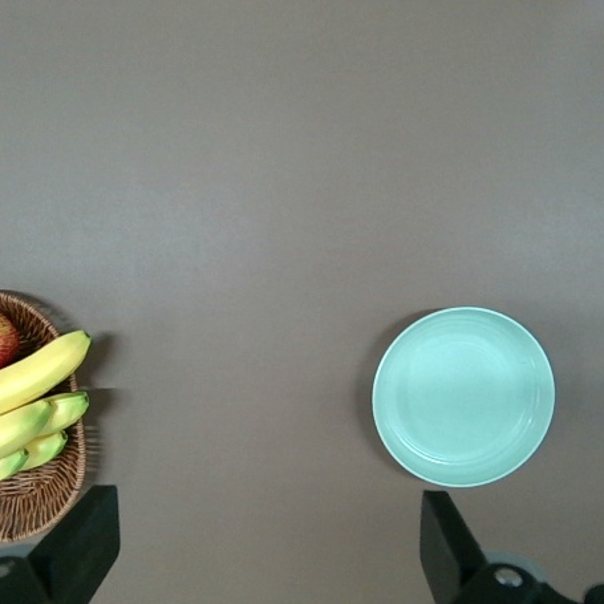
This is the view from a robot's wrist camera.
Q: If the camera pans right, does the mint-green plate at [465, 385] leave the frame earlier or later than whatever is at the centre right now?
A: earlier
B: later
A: B: later
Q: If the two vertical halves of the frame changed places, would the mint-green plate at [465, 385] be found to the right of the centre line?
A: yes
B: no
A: B: no
